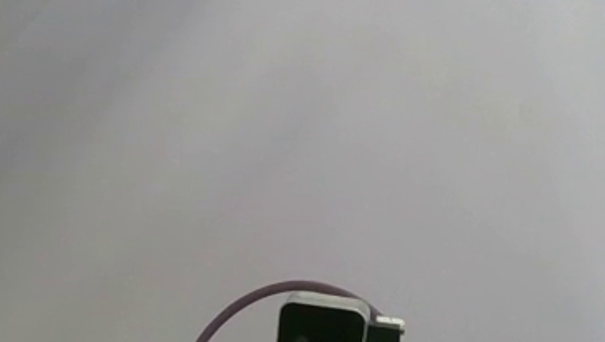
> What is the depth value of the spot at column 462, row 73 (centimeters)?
82 centimeters.
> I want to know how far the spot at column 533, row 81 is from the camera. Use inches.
31 inches.
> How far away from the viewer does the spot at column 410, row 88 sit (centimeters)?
82 centimeters.
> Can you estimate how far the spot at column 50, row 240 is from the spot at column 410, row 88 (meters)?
0.46 meters.
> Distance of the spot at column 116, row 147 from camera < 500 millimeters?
No.
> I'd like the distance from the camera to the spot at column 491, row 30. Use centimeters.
82 centimeters.
